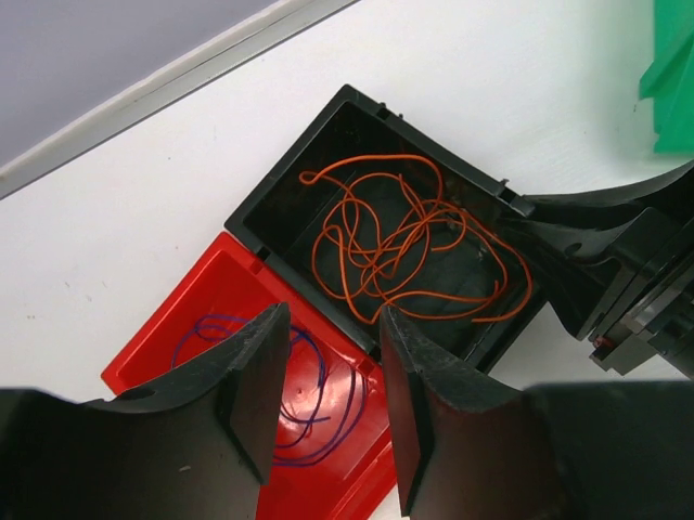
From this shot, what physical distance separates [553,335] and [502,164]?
0.415ft

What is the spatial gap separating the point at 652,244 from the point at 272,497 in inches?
11.25

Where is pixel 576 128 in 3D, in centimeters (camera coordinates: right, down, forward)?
(16.2, -9.9, 30.1)

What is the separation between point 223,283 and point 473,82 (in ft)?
0.783

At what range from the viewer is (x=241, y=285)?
29.6 centimetres

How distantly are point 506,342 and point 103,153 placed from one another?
0.392 meters

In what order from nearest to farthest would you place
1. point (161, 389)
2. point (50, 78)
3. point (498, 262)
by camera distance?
1. point (161, 389)
2. point (498, 262)
3. point (50, 78)

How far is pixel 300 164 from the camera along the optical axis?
266mm

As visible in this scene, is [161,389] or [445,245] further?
[445,245]

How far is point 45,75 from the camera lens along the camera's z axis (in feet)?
1.205

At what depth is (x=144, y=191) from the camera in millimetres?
381

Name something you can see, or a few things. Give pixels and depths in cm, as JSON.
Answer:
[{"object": "black bin", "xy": [284, 185], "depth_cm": 26.7}, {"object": "red bin", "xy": [207, 309], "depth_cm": 28.8}]

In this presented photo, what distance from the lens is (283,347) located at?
14.1 centimetres

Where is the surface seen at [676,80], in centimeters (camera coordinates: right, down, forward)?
(19.6, -11.1, 25.2)

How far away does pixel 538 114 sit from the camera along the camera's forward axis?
1.013 feet

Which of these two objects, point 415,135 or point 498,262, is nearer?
point 415,135

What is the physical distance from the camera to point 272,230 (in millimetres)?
288

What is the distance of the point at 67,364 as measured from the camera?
0.371m
